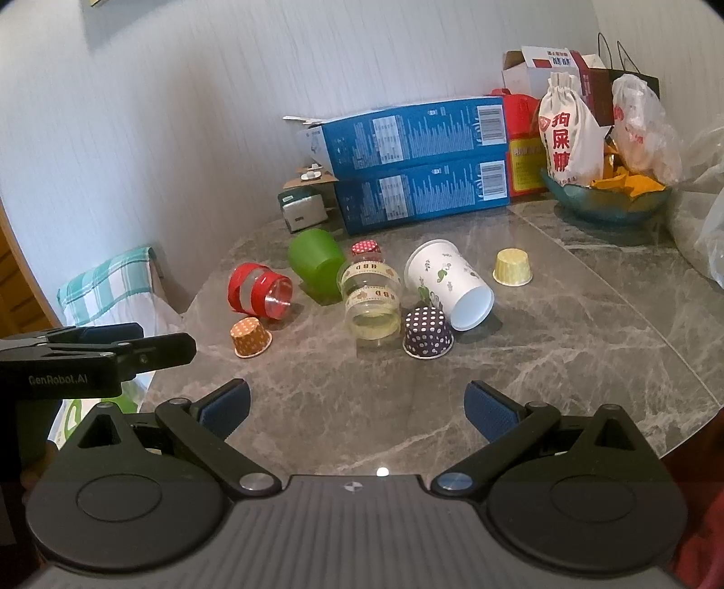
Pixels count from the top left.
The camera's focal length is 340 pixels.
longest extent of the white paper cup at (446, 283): 0.097m.
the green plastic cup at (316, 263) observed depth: 0.403m.
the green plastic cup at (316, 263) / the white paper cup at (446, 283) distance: 0.168m.
